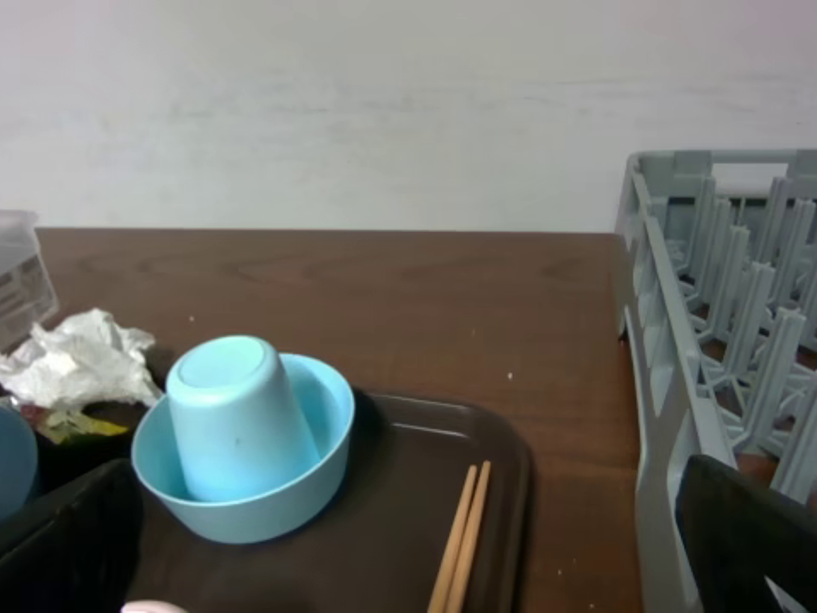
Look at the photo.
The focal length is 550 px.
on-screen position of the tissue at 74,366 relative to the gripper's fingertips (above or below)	Above
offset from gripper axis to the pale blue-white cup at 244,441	Left by 2.9 in, then down by 3.9 in
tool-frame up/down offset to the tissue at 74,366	Down by 5.1 in
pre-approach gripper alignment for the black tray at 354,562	Left by 0.9 in, then down by 6.3 in
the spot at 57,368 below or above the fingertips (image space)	Above
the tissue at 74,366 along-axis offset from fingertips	10.3 in
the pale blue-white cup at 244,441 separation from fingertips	7.4 in
